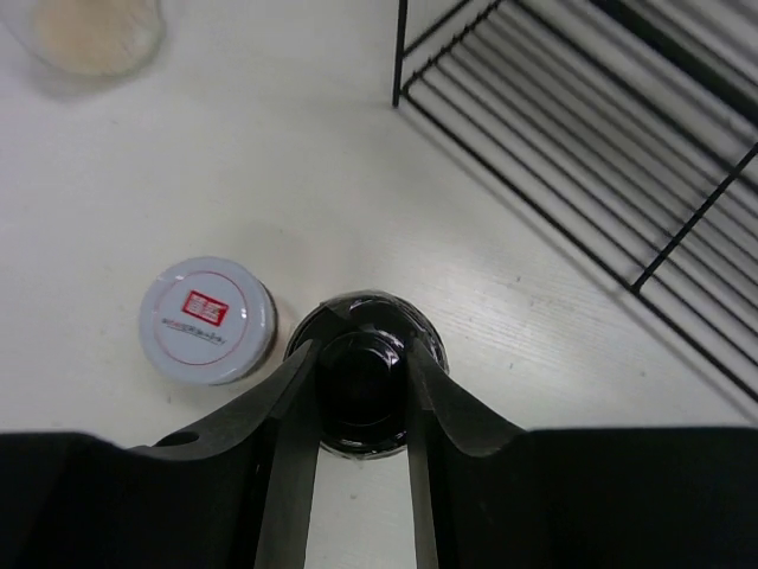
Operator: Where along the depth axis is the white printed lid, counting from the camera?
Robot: 218mm
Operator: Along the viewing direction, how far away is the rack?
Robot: 350mm
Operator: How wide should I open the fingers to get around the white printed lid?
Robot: 63mm
